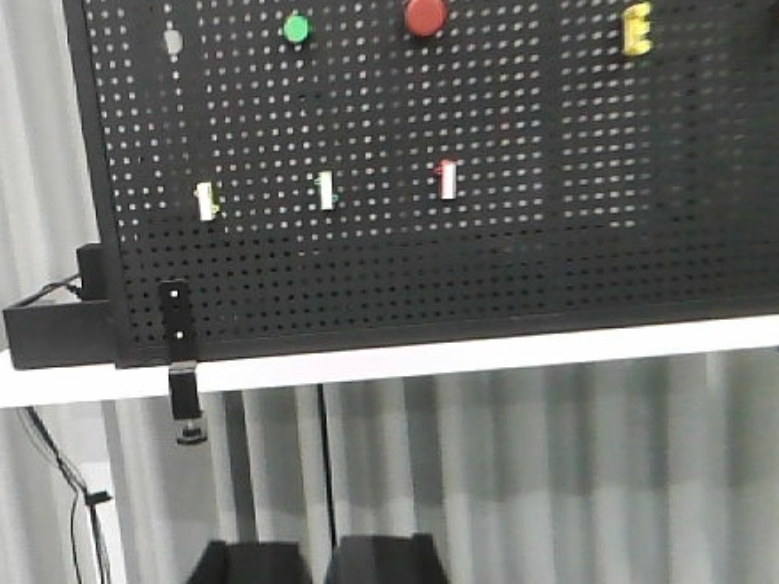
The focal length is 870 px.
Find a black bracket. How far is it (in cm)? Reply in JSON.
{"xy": [173, 290], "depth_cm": 95.3}
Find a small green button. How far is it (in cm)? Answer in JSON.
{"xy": [295, 27], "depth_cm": 88.3}
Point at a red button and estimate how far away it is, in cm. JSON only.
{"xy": [430, 22], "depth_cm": 87.0}
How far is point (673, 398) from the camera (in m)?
1.72
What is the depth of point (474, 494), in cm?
176.3
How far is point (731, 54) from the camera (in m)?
0.90
